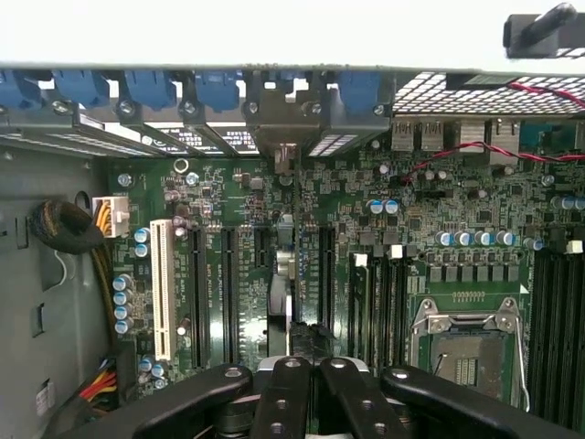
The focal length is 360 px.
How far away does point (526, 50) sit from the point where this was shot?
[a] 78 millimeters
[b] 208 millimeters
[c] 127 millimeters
[a] 78 millimeters
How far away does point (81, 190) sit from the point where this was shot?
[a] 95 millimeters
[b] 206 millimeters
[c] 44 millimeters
[b] 206 millimeters
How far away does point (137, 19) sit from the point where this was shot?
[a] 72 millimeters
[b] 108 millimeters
[a] 72 millimeters
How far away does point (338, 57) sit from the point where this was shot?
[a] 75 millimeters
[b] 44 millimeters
[a] 75 millimeters
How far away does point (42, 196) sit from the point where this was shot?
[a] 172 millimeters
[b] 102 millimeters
[a] 172 millimeters
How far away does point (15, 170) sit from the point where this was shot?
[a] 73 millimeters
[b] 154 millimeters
[b] 154 millimeters
